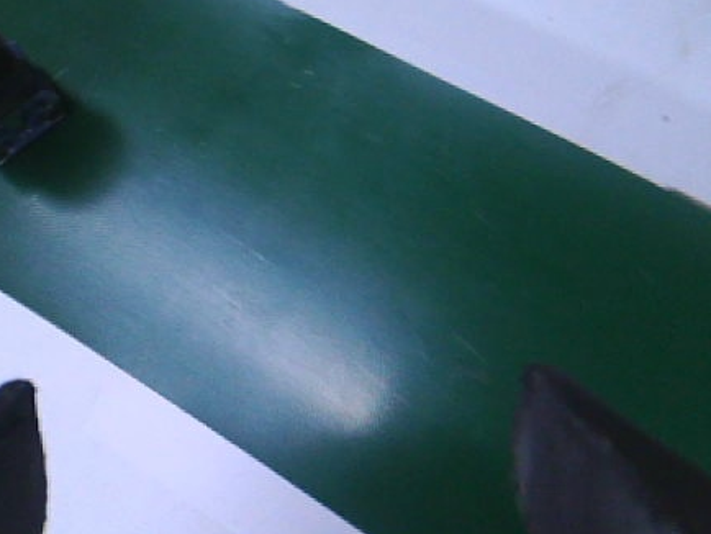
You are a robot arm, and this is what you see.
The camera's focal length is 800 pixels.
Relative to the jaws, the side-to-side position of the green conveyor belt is 1 centimetre to the right.
